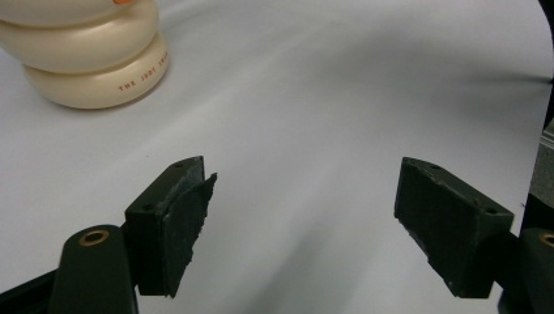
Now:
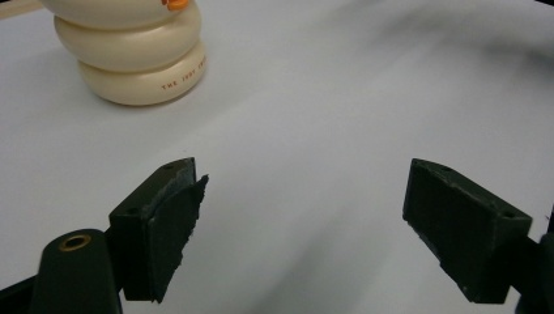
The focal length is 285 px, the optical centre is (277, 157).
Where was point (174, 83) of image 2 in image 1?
[132, 83]
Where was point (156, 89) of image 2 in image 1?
[113, 91]
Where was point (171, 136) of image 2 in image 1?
[133, 141]
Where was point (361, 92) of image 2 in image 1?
[335, 82]
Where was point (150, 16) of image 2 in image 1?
[95, 10]
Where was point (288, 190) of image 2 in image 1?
[260, 191]
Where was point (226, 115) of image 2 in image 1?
[193, 115]
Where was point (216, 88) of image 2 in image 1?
[181, 85]
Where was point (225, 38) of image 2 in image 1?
[190, 31]
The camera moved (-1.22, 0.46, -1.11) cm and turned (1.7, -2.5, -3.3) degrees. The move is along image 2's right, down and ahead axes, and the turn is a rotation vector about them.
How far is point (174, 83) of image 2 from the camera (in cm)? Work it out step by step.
In image 1: (132, 83)
Lens distortion: small
Without the rotation = (132, 83) rotated by (-1.7, 2.5, 3.3) degrees = (152, 86)
Parallax in x = 152 - 174 = -22 px
Pixels from centre = 152 - 277 = -125 px
Depth = (focal length · move right - pixels from centre · move ahead) / parallax = (285 · (-1.22) - (-125) · (-1.11)) / (-22) = (-347.7 - 138.75) / (-22) = -486.45 / (-22) = 22.1 cm
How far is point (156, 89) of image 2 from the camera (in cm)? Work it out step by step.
In image 1: (113, 91)
Lens distortion: small
Without the rotation = (113, 91) rotated by (-1.7, 2.5, 3.3) degrees = (134, 93)
Parallax in x = 134 - 156 = -22 px
Pixels from centre = 134 - 277 = -143 px
Depth = (focal length · move right - pixels from centre · move ahead) / parallax = (285 · (-1.22) - (-143) · (-1.11)) / (-22) = (-347.7 - 158.73) / (-22) = -506.43 / (-22) = 23.0 cm
